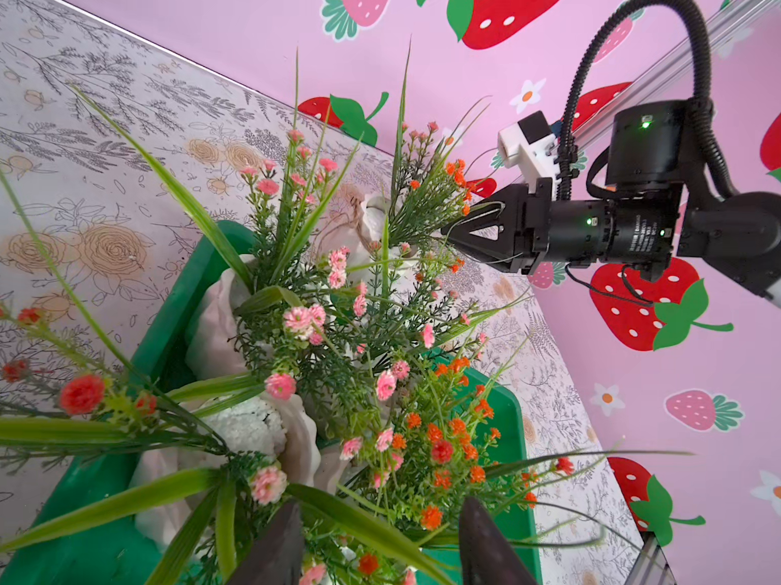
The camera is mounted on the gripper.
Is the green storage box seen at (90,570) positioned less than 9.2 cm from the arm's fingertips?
no

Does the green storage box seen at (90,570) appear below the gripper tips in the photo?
yes

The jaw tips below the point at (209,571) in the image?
no

